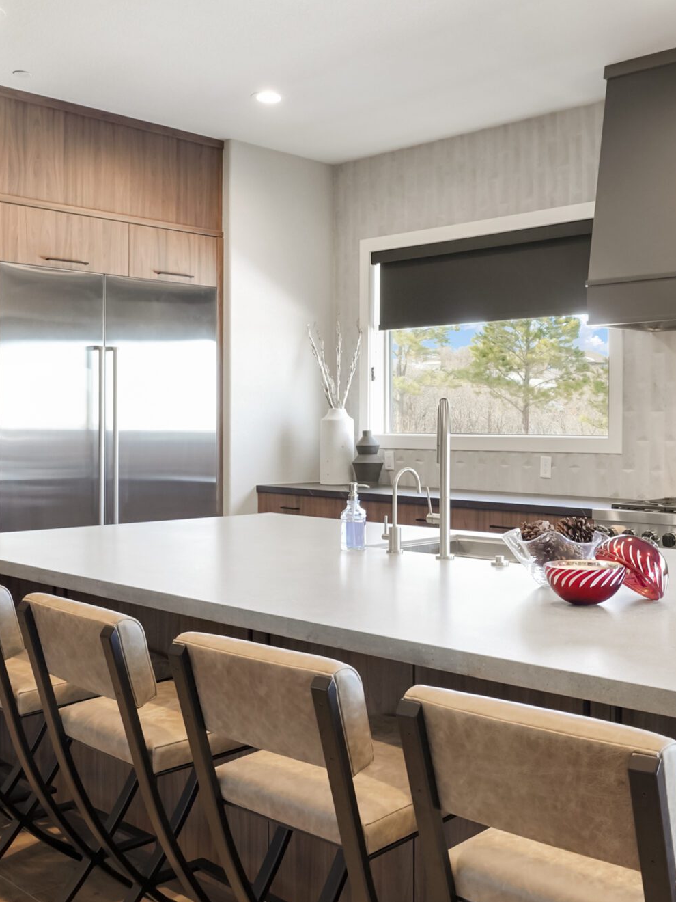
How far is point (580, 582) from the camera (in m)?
1.994
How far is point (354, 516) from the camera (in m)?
2.896
